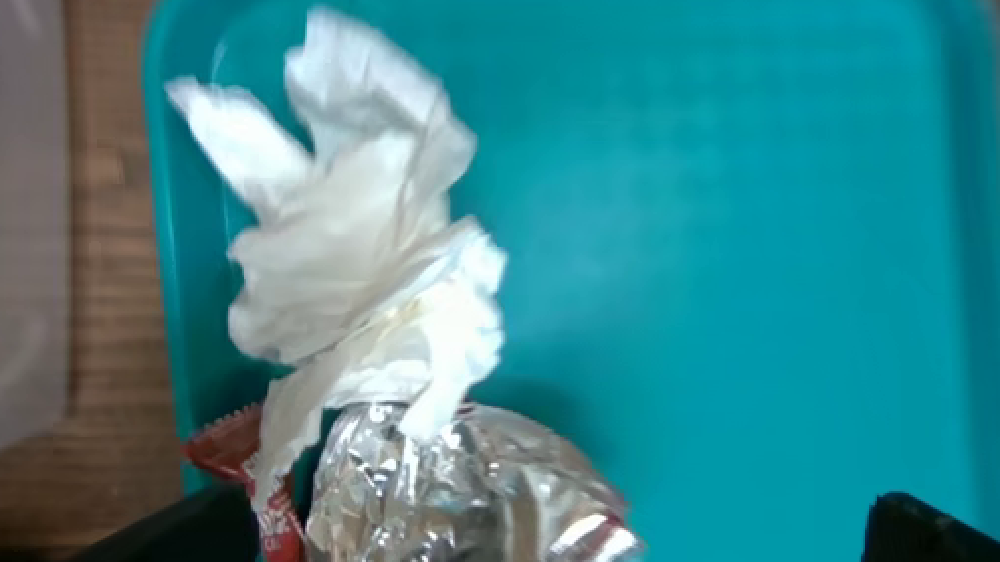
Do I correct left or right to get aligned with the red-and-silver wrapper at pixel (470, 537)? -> Left
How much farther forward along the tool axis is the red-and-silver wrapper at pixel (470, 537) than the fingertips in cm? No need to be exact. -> 7 centimetres
